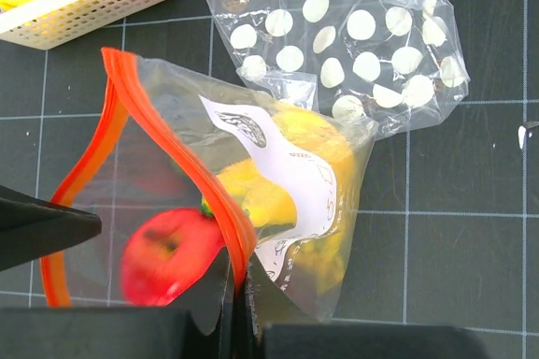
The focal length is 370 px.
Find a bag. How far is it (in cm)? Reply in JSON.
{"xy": [382, 50], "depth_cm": 35.7}
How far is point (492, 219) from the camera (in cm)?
34.2
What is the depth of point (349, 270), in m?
0.365
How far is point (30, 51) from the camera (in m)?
0.454
